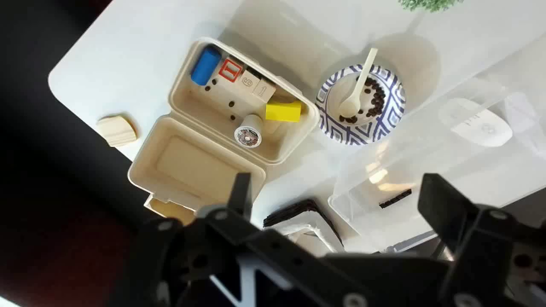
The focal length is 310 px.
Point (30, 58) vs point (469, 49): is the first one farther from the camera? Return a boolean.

true

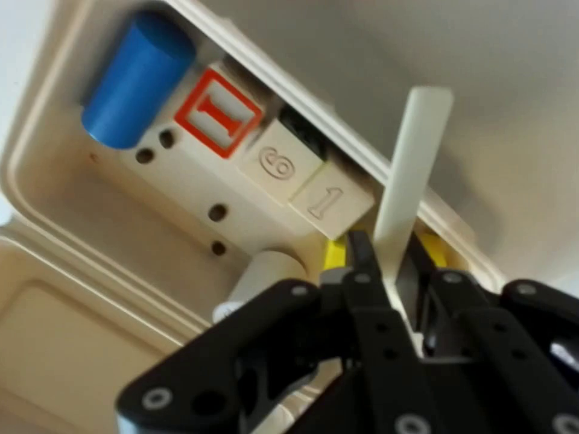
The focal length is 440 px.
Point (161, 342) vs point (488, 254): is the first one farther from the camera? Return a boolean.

true

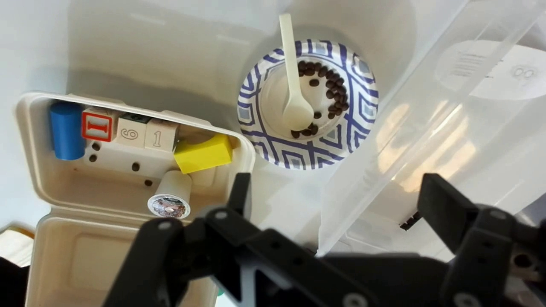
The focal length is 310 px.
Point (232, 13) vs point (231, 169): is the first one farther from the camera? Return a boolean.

false

